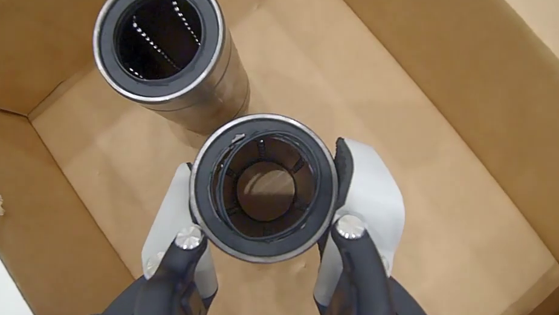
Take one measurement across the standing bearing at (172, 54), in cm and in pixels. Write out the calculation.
Physical size ~ 4.7 cm
Endpoints: (113, 89), (225, 24)
Size in pixels = sqrt((225 - 113)**2 + (89 - 24)**2) = 129 px
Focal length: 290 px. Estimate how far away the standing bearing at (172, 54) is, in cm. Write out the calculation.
Depth = focal length * physical size / size in pixels = 290 * 4.7 / 129 = 10.6 cm
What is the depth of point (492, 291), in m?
0.158
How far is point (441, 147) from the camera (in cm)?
16.6
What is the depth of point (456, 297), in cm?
16.0
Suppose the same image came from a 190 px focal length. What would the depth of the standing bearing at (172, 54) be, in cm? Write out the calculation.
Depth = focal length * physical size / size in pixels = 190 * 4.7 / 129 = 6.9 cm
